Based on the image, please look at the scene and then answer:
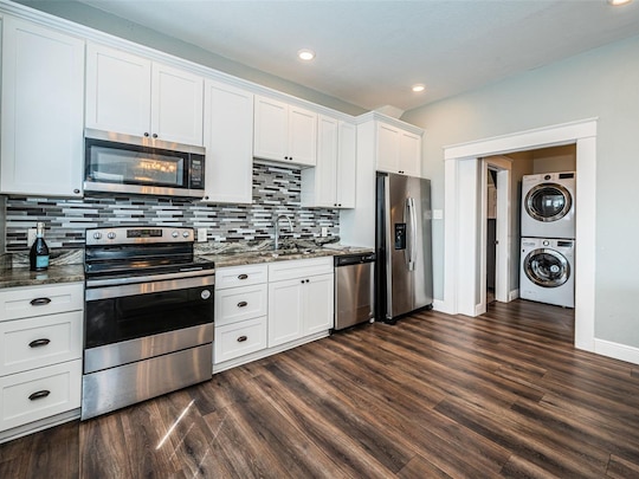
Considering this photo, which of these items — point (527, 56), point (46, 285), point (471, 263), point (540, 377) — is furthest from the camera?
point (471, 263)

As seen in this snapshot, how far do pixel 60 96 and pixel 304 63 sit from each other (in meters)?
2.04

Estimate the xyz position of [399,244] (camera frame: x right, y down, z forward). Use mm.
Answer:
(950, 56, 3625)

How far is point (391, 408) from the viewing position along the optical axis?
6.39 feet

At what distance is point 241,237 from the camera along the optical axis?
10.5 feet

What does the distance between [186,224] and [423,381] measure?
234cm

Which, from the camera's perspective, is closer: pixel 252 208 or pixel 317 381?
pixel 317 381

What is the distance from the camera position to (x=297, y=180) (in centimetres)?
361

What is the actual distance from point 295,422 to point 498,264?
404 cm

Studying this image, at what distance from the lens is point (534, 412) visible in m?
1.86

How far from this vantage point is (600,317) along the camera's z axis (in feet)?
8.82

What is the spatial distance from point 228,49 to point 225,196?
1.41 m

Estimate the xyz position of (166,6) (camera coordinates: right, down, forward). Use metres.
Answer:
(-1.13, -1.73, 2.37)

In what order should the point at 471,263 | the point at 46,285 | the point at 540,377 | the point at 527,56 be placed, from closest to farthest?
1. the point at 46,285
2. the point at 540,377
3. the point at 527,56
4. the point at 471,263

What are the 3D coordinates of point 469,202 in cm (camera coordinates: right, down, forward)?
(187, -46, 378)

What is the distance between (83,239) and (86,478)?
5.17ft

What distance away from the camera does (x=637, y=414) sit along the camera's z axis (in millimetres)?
1813

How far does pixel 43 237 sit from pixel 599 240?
4.37 m

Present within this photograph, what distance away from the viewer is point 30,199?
2.23 meters

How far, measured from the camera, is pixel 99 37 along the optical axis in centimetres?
219

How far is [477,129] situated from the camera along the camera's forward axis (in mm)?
3547

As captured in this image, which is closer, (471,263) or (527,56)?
(527,56)

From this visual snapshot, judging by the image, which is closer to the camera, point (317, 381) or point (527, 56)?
point (317, 381)
